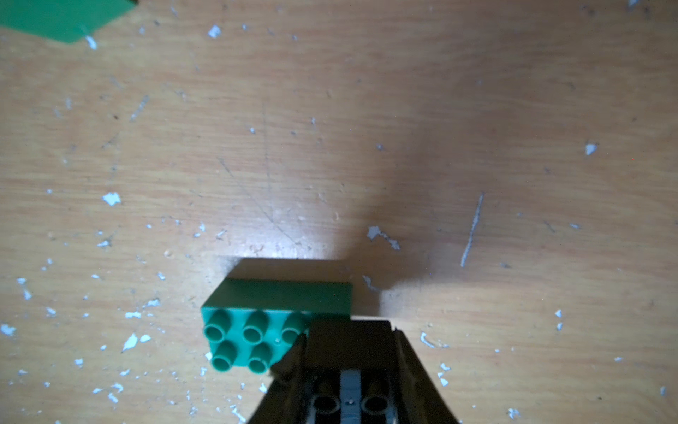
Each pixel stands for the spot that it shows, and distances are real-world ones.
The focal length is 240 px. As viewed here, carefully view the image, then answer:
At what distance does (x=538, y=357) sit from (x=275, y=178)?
0.504 ft

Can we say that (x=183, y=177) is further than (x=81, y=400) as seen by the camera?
No

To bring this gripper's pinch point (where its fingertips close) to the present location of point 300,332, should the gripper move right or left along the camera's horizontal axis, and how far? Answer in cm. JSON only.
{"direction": "left", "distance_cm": 1.7}

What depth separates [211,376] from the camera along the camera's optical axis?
0.452 ft

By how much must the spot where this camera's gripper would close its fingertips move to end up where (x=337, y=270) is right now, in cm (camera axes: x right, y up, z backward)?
(-0.3, 2.5, -1.5)

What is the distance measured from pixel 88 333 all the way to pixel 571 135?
0.809 feet

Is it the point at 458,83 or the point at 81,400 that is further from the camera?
the point at 81,400

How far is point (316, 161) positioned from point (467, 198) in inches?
2.44

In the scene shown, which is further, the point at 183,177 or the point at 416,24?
the point at 183,177

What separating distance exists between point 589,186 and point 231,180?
14.3cm

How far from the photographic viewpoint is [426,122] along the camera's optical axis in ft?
0.288

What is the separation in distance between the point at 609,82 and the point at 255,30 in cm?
12.2

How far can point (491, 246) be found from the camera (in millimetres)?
102

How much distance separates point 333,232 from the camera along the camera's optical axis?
104 mm

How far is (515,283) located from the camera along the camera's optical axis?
10.8 centimetres

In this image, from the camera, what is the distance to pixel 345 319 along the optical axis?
95 millimetres

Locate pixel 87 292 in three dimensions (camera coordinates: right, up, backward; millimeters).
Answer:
(-132, -39, -122)

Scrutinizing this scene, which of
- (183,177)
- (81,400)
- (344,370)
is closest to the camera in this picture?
(344,370)

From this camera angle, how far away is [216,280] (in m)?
0.116

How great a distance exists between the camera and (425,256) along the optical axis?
0.346 feet

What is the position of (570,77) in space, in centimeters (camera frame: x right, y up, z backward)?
(7.8, 4.2, -8.1)

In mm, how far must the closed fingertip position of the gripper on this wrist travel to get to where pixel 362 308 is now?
24

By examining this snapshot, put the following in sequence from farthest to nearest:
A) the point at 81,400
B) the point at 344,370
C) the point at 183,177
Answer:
the point at 81,400
the point at 183,177
the point at 344,370

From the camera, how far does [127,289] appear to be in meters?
0.120

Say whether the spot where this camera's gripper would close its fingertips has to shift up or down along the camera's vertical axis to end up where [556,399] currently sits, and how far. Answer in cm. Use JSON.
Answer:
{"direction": "down", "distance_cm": 4.6}

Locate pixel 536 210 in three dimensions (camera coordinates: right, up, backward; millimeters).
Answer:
(78, 0, -96)

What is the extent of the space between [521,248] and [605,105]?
56 millimetres
